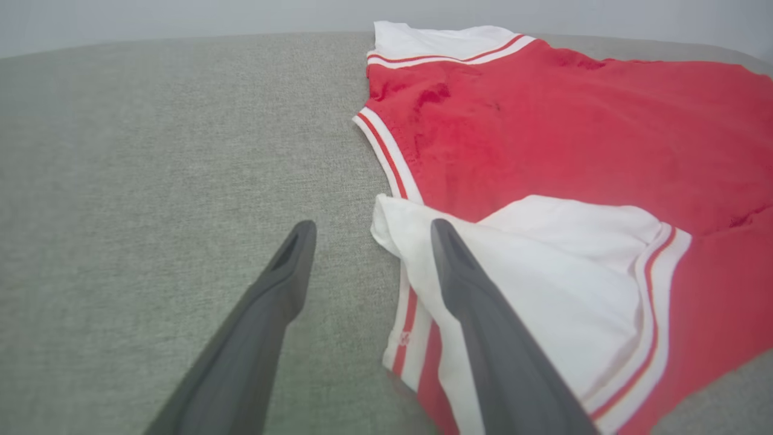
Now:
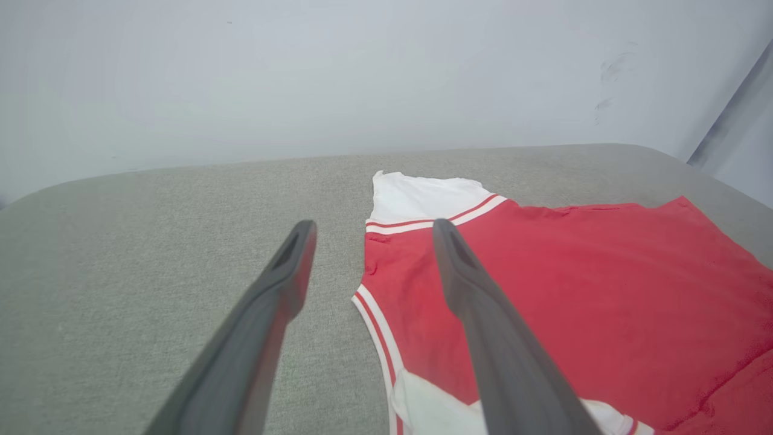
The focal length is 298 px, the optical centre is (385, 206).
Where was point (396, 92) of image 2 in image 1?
out of view
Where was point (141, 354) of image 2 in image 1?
[67, 353]
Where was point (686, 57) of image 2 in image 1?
out of view
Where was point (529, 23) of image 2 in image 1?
out of view
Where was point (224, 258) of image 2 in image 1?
[200, 182]
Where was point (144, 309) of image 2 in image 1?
[72, 268]
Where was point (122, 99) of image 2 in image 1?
out of view
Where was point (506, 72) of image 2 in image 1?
out of view
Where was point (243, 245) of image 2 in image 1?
[229, 161]
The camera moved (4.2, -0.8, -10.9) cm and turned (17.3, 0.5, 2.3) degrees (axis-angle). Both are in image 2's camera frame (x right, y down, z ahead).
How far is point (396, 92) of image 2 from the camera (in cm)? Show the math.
Match in image 1: out of view, so can't triangulate
Depth ≈ 61.0 cm
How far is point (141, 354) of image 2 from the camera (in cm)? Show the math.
Match in image 1: (67, 353)
Lens distortion: too large to triangulate
Depth ≈ 19.6 cm
